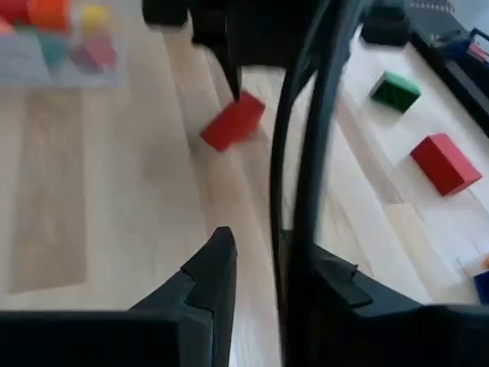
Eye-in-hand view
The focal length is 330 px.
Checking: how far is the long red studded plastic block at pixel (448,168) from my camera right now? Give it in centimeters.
About 33.6cm.
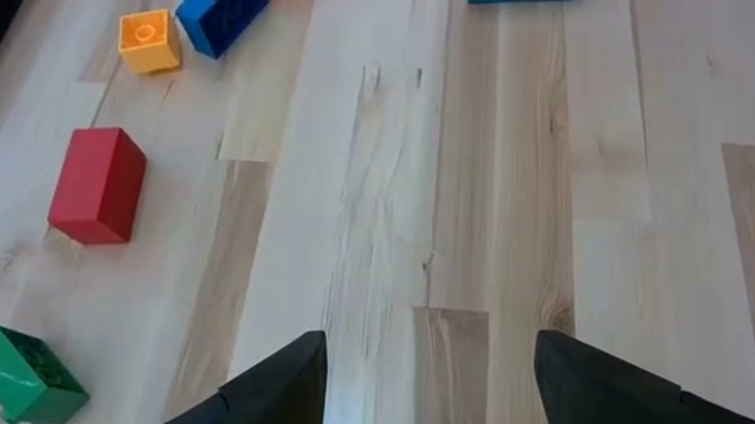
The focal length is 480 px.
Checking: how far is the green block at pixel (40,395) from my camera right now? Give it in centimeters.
About 21.9cm.
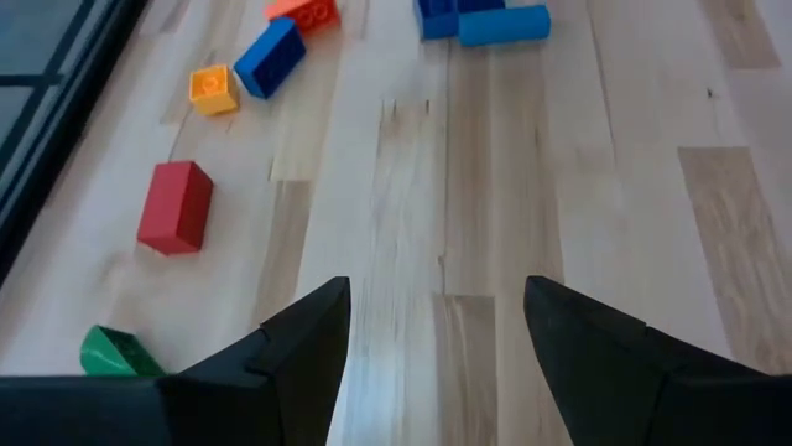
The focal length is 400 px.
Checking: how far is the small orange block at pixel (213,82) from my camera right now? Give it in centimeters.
About 33.6cm.
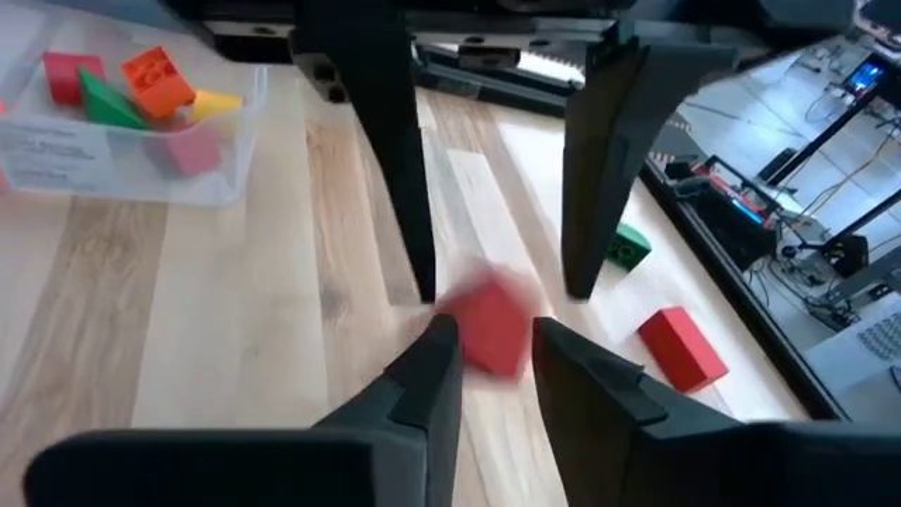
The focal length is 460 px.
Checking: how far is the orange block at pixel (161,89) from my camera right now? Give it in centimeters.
About 30.6cm.
